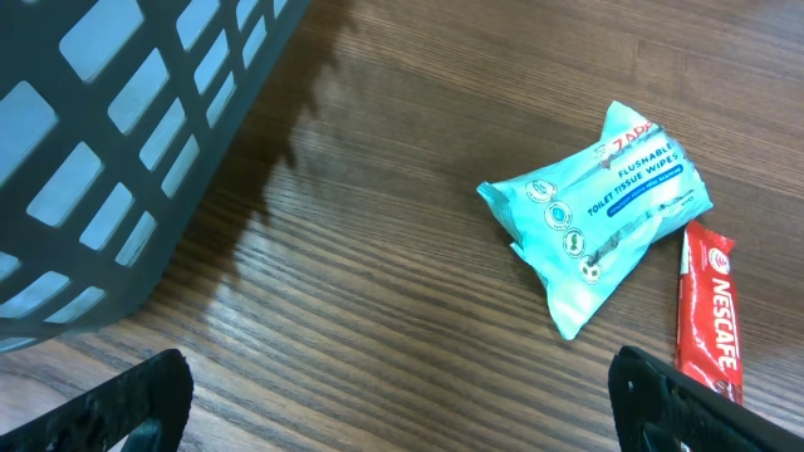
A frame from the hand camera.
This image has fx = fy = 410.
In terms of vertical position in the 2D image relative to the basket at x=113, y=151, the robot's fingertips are further down.
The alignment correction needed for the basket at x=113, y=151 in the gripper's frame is 0.09 meters to the left and 0.04 meters up.
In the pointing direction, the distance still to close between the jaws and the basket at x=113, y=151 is 0.05 meters.
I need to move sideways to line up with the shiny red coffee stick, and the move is 0.16 meters to the right.
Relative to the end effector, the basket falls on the left.
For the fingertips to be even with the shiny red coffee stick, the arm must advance 0.10 meters.
